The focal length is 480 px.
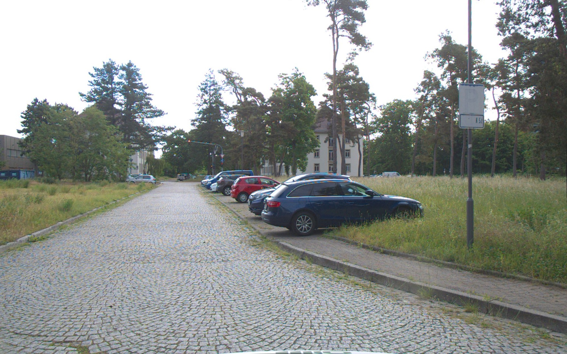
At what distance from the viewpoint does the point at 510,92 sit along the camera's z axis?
2615 inches

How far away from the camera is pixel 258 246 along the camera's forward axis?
445 inches

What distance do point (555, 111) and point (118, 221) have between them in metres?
24.9

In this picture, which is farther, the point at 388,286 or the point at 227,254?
the point at 227,254

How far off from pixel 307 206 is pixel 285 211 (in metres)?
0.62

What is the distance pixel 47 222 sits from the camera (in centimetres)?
1528

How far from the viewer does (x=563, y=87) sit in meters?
27.6

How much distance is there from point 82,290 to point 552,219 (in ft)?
25.8

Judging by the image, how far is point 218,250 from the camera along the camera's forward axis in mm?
10311

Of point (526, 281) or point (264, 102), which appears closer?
point (526, 281)

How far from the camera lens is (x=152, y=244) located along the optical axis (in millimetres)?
11219

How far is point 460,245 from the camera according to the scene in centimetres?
842

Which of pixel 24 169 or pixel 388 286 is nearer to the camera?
pixel 388 286

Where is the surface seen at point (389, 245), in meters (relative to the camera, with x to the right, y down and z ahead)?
(2.04, 1.38, 9.59)

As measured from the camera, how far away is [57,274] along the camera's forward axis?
7.79 m

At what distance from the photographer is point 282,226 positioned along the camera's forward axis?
1266cm

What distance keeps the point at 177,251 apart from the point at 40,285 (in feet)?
11.1

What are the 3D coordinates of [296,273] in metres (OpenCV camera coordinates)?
(0.14, 1.56, 7.87)

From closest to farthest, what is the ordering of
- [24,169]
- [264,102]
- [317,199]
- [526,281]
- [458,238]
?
1. [526,281]
2. [458,238]
3. [317,199]
4. [24,169]
5. [264,102]

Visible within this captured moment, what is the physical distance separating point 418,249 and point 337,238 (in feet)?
9.56

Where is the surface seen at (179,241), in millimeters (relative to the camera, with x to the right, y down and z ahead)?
(-2662, 1569, 11689)

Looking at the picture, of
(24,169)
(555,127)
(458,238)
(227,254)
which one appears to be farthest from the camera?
(24,169)

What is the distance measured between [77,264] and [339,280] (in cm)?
496
